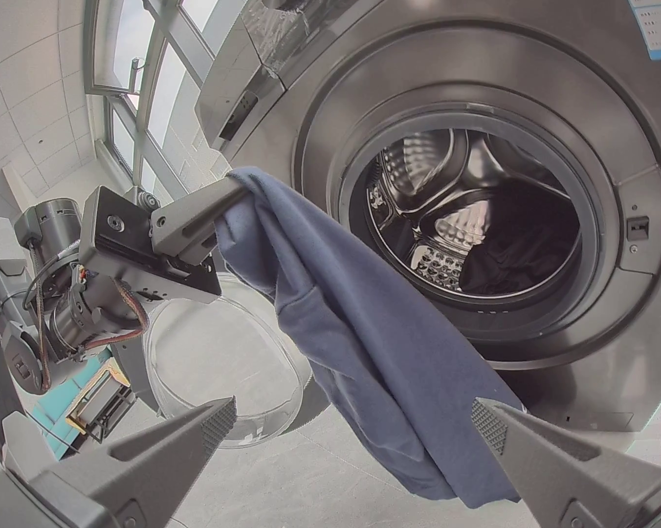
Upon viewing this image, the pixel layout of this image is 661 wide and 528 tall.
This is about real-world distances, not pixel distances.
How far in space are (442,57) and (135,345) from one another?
54.7 cm

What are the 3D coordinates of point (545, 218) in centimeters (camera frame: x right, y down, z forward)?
(37.6, -8.4, 35.4)

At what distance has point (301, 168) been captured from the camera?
0.326 meters

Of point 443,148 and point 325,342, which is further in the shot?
point 443,148

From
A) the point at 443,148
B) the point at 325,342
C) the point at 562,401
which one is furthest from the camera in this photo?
the point at 443,148

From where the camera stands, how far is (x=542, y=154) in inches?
6.08

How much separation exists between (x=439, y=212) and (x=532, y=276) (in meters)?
0.289

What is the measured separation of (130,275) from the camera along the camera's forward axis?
0.125 metres

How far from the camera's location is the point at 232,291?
1.168 feet

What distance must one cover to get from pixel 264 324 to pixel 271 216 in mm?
249

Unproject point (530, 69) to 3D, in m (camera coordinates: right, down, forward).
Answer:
(0.140, -0.143, 0.122)

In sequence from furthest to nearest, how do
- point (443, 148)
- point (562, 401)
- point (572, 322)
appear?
point (443, 148) → point (562, 401) → point (572, 322)

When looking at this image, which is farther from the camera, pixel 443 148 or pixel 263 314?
pixel 443 148

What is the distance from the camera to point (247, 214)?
5.30 inches

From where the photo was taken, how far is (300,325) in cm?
13.2

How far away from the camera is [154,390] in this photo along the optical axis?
1.108 ft

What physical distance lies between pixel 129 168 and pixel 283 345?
4149mm

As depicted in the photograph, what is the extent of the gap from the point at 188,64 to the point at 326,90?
1.465 m

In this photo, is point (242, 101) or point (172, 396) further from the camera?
point (172, 396)

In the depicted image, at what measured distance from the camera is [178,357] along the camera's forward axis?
0.351m

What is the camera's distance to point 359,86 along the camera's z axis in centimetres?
21.1

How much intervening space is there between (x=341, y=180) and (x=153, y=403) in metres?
0.513

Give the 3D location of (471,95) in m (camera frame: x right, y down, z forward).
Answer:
(0.110, -0.137, 0.164)
